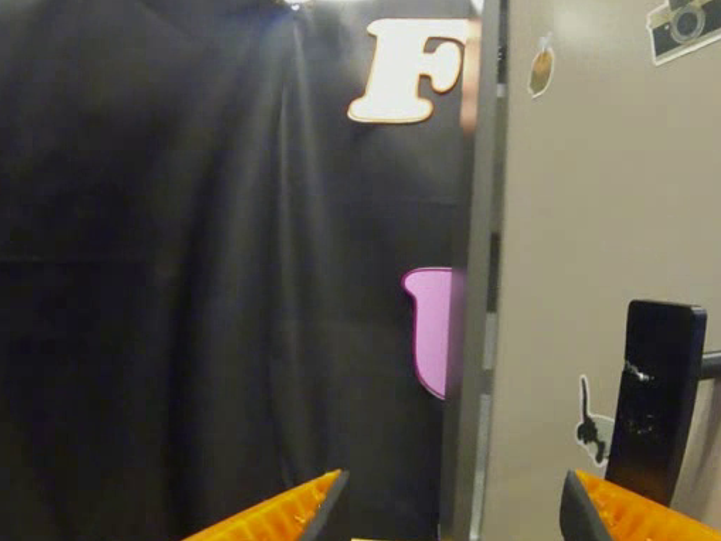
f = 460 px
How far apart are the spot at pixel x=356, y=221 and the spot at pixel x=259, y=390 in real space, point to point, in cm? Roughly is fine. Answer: 45 cm.
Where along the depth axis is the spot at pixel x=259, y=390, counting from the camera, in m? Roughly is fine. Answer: 0.91 m.
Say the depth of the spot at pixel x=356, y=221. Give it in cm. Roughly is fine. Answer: 95 cm.
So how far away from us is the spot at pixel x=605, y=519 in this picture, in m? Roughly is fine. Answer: 0.09 m.
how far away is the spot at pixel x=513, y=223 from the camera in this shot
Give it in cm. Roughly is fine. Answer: 31 cm.
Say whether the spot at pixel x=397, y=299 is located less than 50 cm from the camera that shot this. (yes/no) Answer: No.
